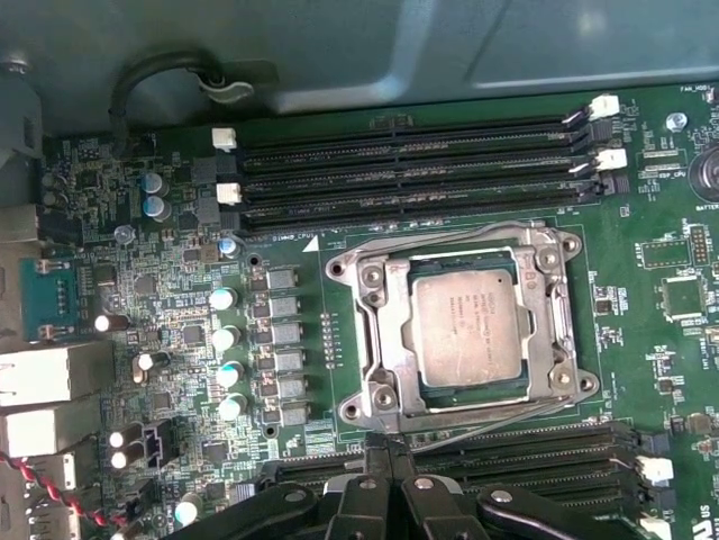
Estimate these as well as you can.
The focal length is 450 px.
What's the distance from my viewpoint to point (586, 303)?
Point (586, 303) sits about 17.8 cm away.
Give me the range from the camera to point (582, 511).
Around 16.9 cm.
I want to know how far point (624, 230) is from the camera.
Point (624, 230) sits about 18.0 cm away.
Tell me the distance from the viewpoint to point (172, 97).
15.9 cm from the camera.
